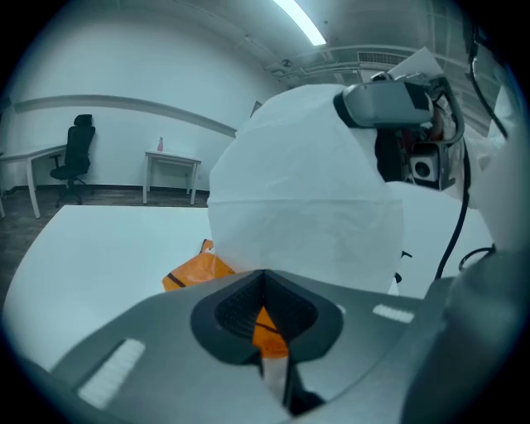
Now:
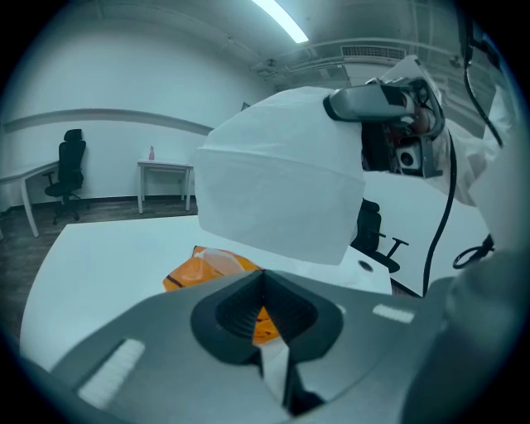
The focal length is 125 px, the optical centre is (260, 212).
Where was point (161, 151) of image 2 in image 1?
[171, 143]
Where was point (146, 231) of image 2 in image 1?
[146, 220]
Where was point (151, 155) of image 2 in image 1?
[159, 146]
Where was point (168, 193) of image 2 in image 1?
[174, 186]
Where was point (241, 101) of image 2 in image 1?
[254, 100]
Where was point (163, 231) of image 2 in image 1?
[165, 222]
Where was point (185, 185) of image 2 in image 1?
[191, 179]
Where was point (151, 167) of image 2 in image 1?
[159, 158]
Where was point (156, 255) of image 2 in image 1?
[154, 248]
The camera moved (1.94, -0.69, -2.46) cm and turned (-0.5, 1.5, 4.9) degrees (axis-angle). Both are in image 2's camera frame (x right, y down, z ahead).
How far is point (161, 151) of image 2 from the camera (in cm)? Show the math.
Match in image 1: (171, 143)
Lens distortion: too large to triangulate
Depth ≈ 147.2 cm
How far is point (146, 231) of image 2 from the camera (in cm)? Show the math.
Match in image 1: (146, 220)
Lens distortion: too large to triangulate
Depth ≈ 23.6 cm
